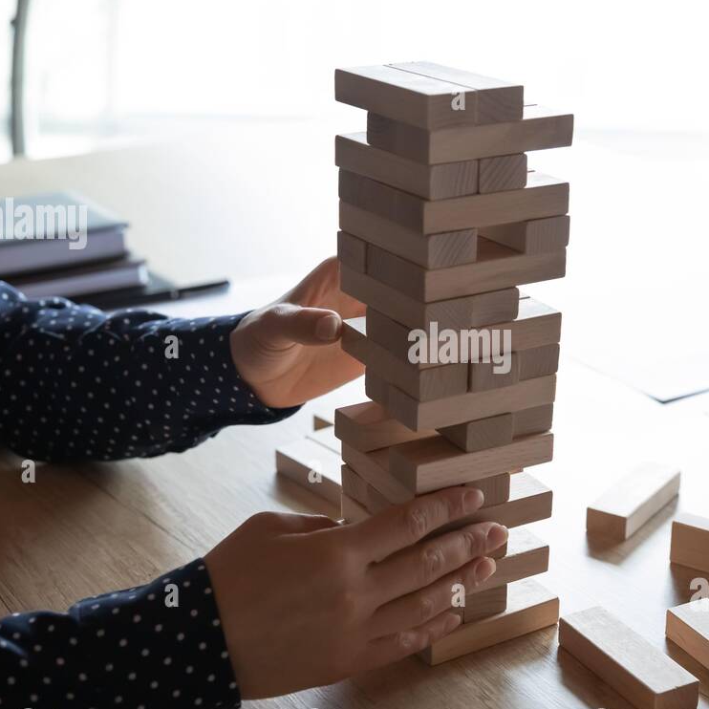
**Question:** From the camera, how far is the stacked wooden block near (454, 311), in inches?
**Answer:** Around 30.9 in.

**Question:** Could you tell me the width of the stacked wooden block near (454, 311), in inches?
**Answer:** Best guess: 3.3 in.

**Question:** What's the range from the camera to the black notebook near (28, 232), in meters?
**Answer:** Close to 1.234 m.

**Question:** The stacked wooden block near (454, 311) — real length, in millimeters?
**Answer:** Around 246 mm, longest side.

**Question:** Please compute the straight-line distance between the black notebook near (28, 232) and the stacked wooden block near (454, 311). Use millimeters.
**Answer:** Roughly 535 mm in a straight line.

